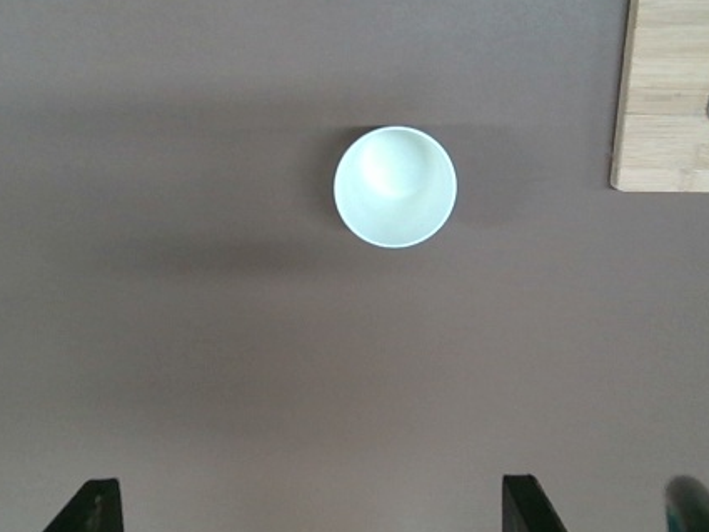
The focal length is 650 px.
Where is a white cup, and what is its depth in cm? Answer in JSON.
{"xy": [396, 180], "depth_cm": 47.2}
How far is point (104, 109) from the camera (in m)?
0.475
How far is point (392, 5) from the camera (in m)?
0.443
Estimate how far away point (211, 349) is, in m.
0.532
